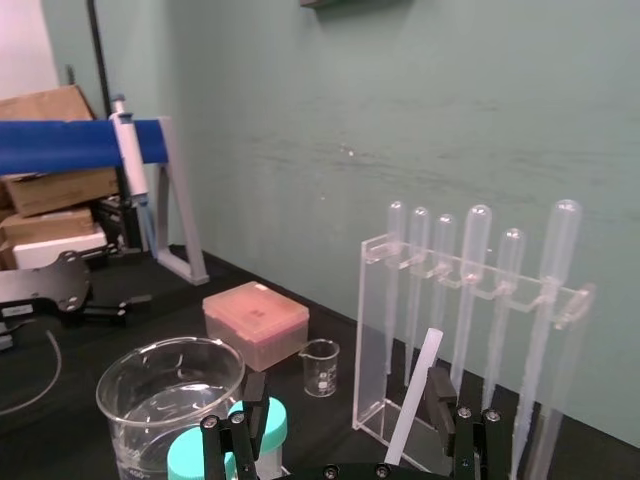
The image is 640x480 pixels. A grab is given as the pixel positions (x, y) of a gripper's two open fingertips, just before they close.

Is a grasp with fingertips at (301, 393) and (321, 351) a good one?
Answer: Yes

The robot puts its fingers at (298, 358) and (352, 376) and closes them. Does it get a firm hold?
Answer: Yes

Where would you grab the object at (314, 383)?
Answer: [[291, 372], [347, 372]]

